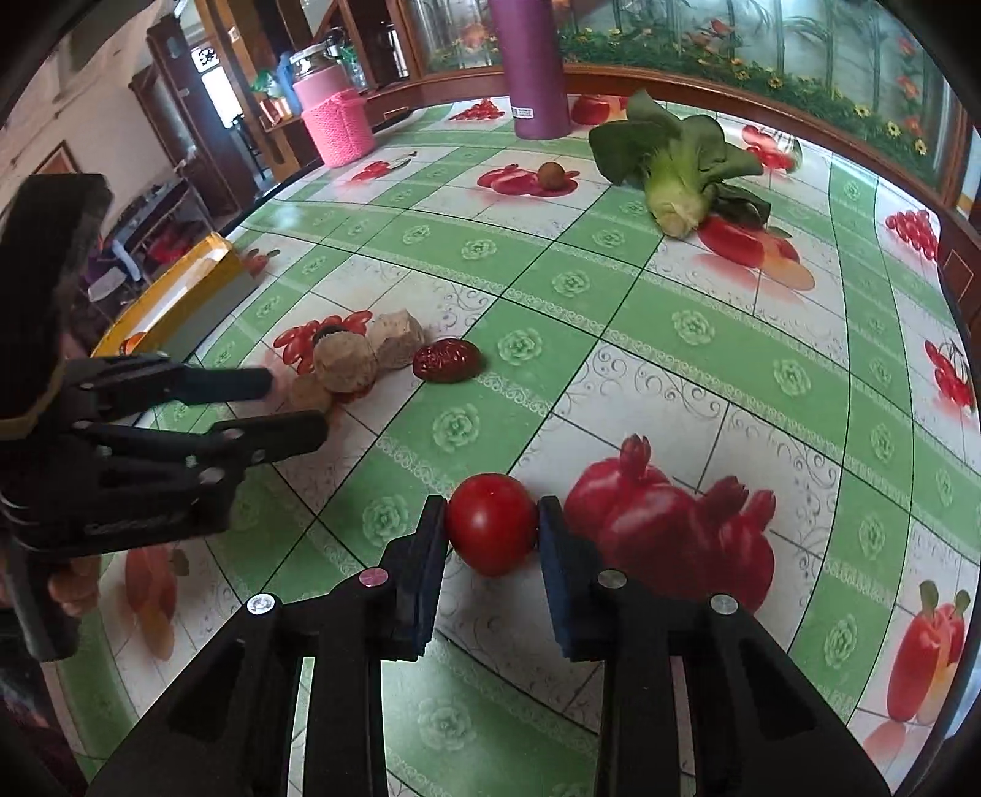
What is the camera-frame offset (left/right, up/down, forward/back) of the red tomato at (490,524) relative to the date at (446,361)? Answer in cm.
right 1.9 centimeters, down 5.4 centimeters and back 5.7 centimeters
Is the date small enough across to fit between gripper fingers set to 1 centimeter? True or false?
false
